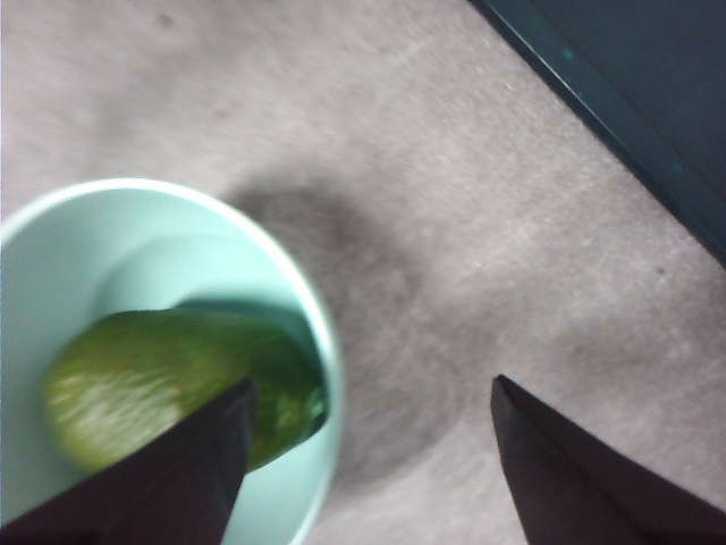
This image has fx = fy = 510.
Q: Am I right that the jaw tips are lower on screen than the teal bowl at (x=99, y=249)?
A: Yes.
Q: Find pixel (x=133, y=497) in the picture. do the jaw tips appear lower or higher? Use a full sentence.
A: The jaw tips are higher in the picture.
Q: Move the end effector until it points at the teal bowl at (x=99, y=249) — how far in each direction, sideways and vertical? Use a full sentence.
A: The alignment correction needed for the teal bowl at (x=99, y=249) in the gripper frame is 88 mm to the left and 19 mm up.
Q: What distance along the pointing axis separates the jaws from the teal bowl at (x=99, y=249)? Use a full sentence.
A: Measured along the approach axis, the fingertips are short of the teal bowl at (x=99, y=249) by 52 mm.
